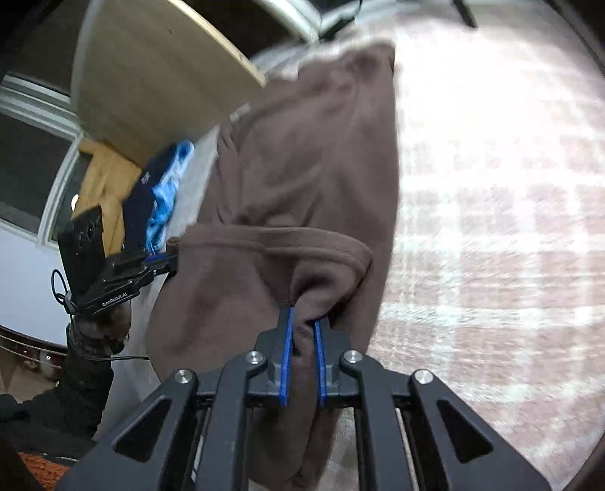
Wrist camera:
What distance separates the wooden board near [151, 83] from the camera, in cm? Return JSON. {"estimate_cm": 30.1}
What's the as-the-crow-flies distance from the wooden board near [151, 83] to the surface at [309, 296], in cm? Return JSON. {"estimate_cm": 50.5}
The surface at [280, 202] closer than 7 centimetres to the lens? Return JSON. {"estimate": false}
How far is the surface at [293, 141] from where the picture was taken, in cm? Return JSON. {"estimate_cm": 20.2}
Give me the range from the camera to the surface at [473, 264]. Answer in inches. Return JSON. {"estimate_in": 4.2}
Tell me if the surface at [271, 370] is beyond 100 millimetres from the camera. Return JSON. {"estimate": false}
